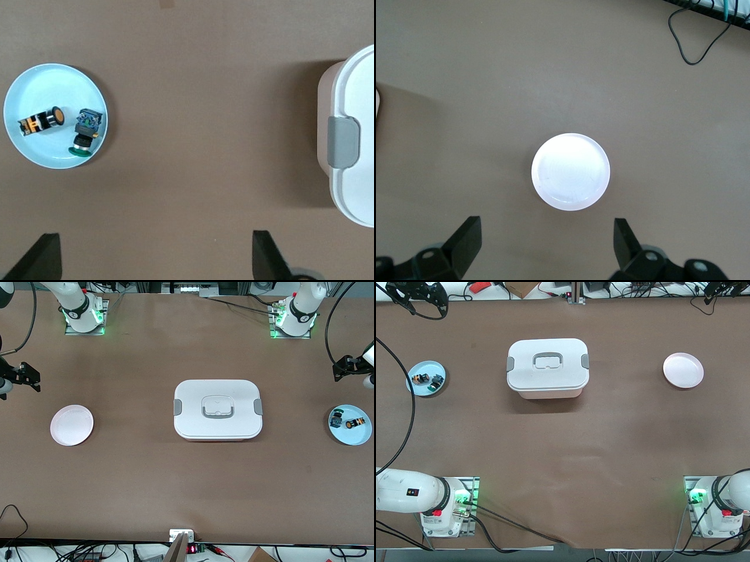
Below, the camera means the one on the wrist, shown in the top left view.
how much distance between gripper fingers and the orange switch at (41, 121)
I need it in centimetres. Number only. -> 44
